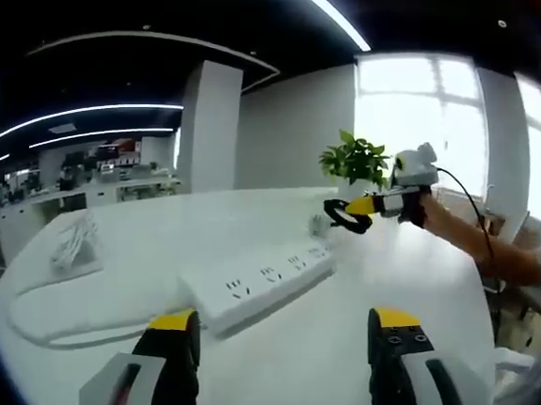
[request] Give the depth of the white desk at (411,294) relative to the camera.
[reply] 0.6 ft
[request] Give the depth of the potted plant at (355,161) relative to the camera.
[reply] 2.9 ft
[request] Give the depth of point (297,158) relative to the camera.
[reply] 9.4 ft
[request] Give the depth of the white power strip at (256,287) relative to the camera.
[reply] 0.6 ft
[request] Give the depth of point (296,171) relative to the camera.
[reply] 9.5 ft
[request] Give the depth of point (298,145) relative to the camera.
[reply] 9.3 ft
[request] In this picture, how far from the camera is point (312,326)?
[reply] 0.5 ft
